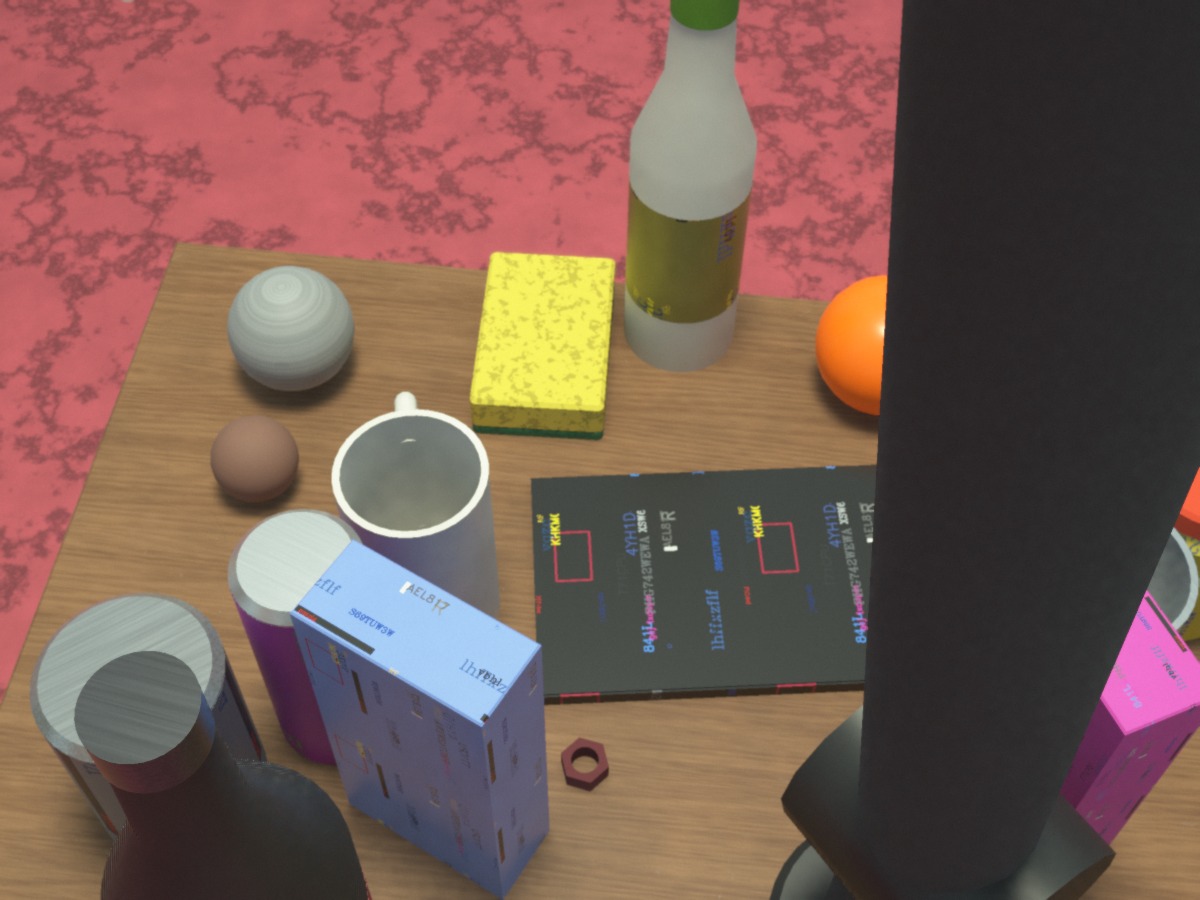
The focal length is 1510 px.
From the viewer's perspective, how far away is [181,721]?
1.185 feet

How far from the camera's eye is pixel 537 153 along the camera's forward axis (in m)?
1.783

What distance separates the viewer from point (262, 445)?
2.396 ft

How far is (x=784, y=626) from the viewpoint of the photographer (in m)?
0.710

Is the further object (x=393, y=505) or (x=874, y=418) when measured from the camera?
(x=874, y=418)

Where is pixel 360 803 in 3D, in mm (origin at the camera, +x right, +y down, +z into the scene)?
(-104, 153, 656)

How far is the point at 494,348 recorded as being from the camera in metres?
0.783

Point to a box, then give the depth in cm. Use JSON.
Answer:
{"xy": [430, 714], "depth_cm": 52.4}

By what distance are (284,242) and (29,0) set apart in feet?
1.855

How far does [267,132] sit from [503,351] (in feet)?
3.684

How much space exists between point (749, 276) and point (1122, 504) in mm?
1434

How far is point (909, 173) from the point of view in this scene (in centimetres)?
21.3

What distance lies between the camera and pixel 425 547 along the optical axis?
626mm

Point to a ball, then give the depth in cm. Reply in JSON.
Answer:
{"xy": [254, 458], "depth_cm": 72.8}

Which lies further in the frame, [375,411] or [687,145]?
[375,411]

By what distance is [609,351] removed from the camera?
0.813 metres

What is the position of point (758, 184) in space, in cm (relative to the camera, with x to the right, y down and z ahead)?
(18.4, -30.8, 175.6)

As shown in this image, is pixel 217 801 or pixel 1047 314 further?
pixel 217 801

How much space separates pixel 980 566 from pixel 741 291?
1.396 meters
